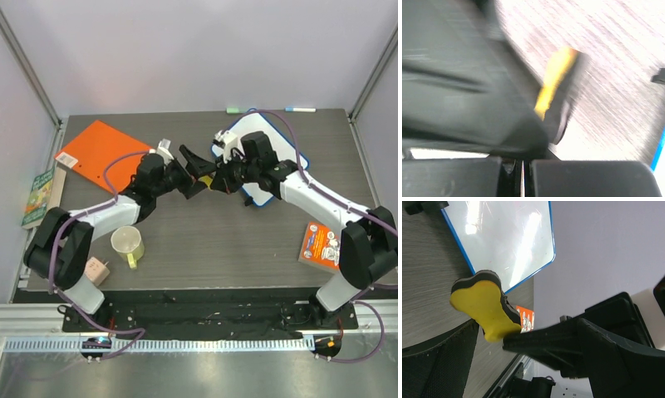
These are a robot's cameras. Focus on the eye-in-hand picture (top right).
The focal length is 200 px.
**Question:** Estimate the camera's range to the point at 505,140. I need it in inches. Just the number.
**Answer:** 3.0

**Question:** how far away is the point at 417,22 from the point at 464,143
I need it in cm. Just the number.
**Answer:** 4.3

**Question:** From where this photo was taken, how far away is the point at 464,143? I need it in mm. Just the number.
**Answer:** 72

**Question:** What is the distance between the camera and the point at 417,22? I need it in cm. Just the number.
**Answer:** 6.2

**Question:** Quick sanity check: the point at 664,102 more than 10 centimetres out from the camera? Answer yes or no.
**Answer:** Yes.

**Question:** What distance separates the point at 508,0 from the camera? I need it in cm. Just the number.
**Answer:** 33.7

